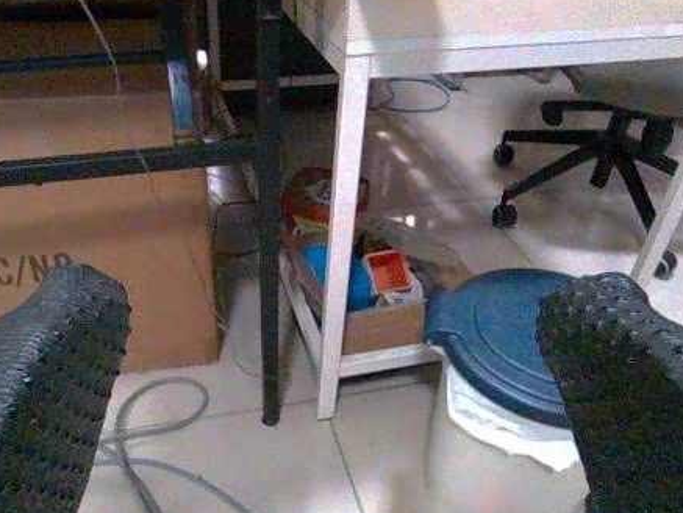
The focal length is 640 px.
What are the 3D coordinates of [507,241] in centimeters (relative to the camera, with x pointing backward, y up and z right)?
(-146.8, 3.4, 37.2)

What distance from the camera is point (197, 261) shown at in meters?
0.960

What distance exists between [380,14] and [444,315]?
36.2 cm

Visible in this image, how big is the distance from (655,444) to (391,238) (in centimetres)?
98.1

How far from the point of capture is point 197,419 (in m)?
1.012

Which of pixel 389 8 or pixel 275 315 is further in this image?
pixel 275 315

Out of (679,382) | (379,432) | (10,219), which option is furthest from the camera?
(379,432)

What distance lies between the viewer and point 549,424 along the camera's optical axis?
68.8 cm

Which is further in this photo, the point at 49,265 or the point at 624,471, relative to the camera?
the point at 49,265

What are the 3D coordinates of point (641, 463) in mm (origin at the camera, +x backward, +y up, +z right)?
(-81, -26, 37)

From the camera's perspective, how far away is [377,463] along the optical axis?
97.6cm

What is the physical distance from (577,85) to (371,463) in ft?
2.736

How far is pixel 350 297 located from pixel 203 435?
1.046 feet

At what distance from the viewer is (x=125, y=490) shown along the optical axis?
90.9 cm

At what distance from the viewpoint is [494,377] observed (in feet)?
2.341

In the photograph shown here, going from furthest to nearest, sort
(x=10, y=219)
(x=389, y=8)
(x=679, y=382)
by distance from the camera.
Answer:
(x=10, y=219) → (x=389, y=8) → (x=679, y=382)

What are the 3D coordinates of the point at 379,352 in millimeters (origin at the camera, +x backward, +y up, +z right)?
(-1008, -151, 57)

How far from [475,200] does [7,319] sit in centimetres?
155.5

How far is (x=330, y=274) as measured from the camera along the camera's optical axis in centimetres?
86.8

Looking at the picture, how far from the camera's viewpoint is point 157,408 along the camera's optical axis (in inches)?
40.22

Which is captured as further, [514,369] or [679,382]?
[514,369]

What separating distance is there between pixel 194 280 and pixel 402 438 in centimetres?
41.2

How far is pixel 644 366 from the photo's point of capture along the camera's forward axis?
80mm
